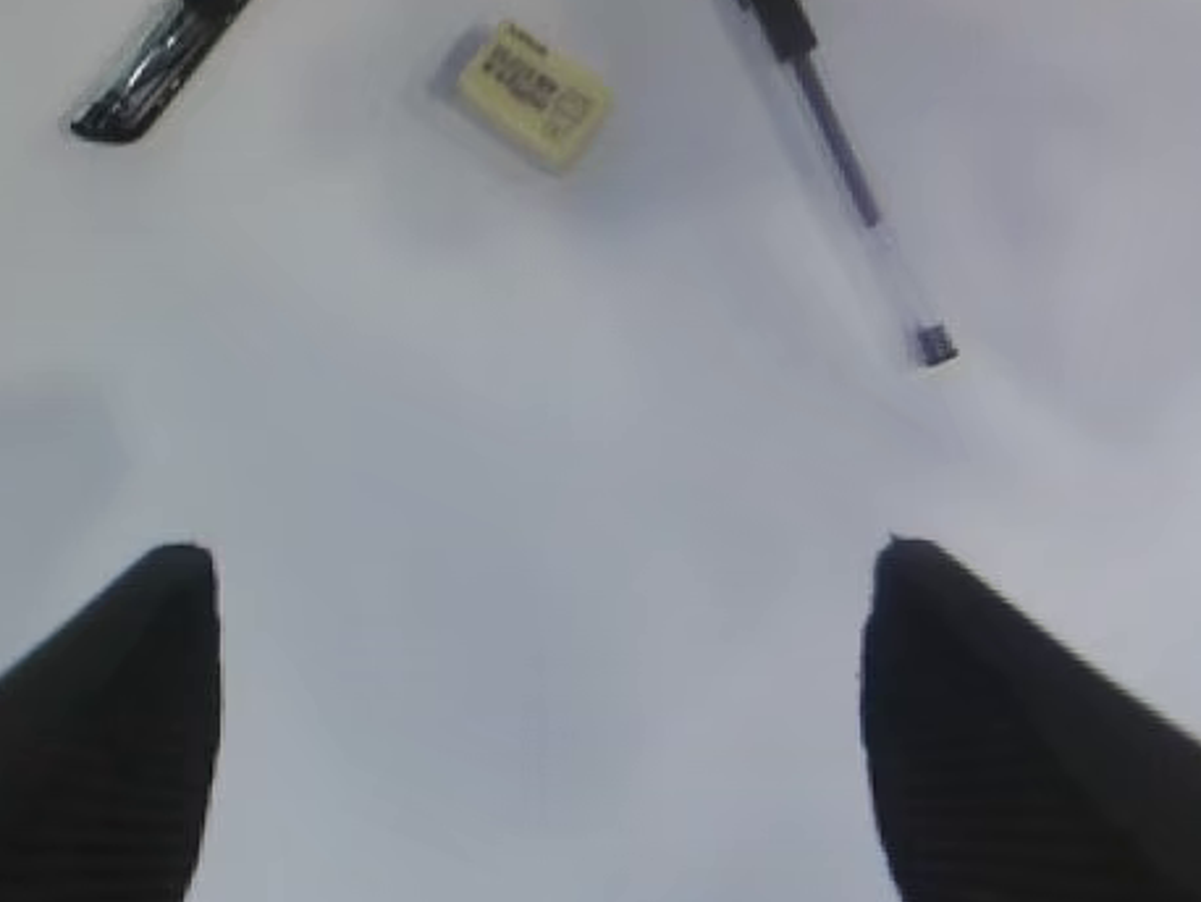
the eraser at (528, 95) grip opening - 0.9 inches
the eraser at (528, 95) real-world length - 1.3 inches
